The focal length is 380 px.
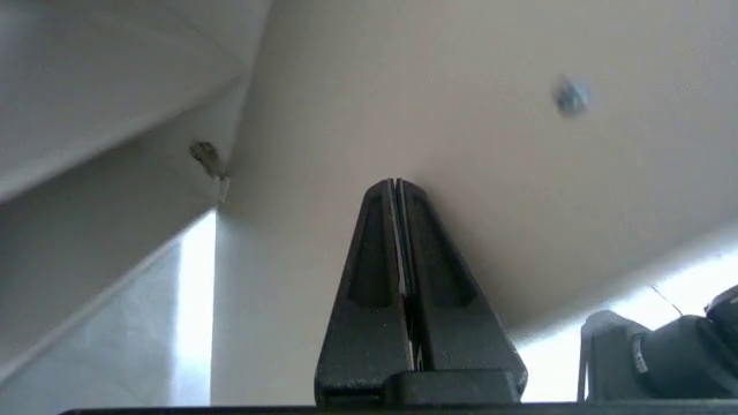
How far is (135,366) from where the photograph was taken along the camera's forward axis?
0.54m

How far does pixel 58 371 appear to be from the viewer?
0.49 meters

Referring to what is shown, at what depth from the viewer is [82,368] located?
50.8 cm
